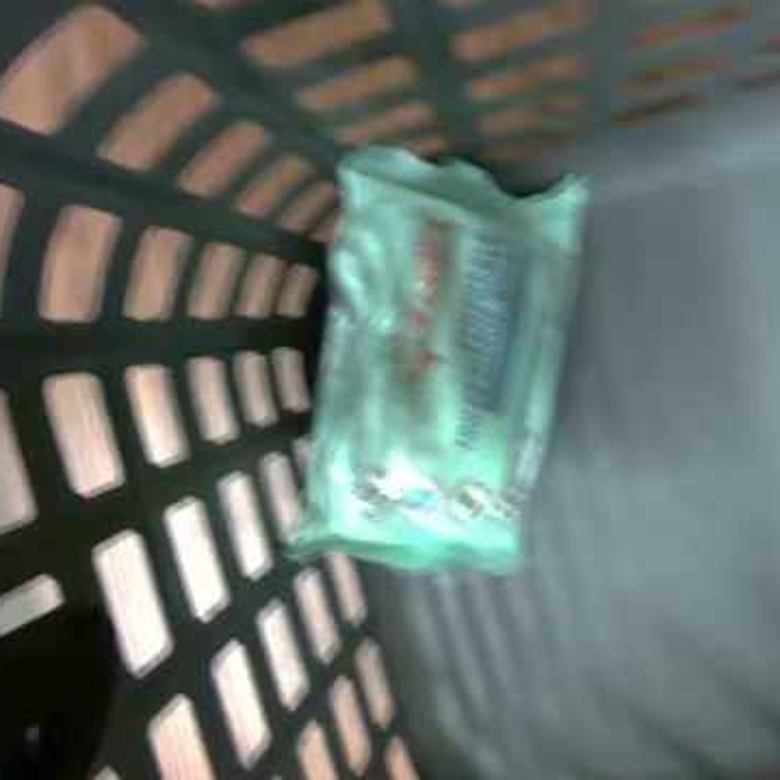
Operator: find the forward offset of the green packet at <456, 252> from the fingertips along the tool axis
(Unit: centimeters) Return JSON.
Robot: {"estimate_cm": 12.6}
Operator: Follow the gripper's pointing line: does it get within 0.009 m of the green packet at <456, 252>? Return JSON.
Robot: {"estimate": false}
